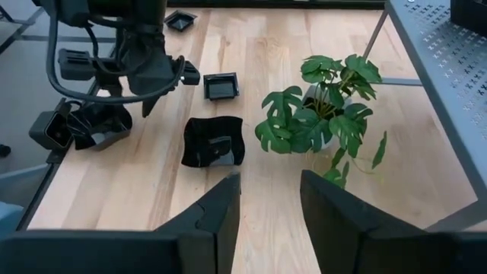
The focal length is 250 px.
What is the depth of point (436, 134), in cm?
40.6
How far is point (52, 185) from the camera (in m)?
0.357
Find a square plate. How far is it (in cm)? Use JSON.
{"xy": [221, 85], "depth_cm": 46.3}
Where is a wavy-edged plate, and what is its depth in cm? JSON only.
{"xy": [214, 141], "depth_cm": 37.5}
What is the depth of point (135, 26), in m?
0.288
